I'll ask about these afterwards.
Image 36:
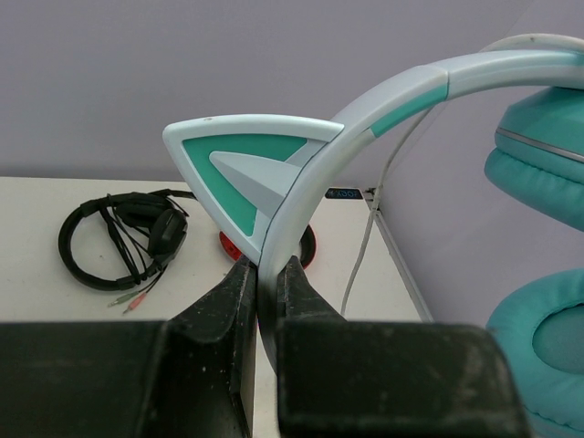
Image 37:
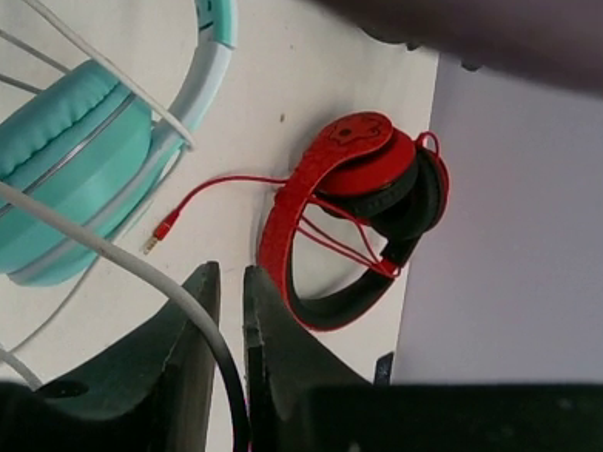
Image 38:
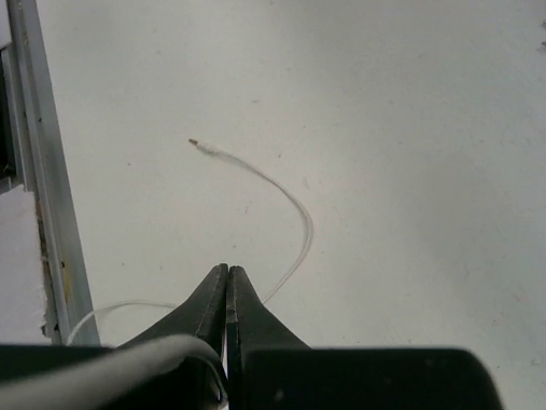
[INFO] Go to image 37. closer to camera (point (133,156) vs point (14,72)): Point (133,156).
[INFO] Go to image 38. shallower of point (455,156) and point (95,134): Point (455,156).
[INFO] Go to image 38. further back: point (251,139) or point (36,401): Point (251,139).
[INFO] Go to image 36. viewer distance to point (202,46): 520 millimeters.
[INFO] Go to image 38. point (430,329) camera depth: 287 millimeters.
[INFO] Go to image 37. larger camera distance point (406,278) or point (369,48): Point (406,278).
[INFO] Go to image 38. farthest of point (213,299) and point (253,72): Point (253,72).
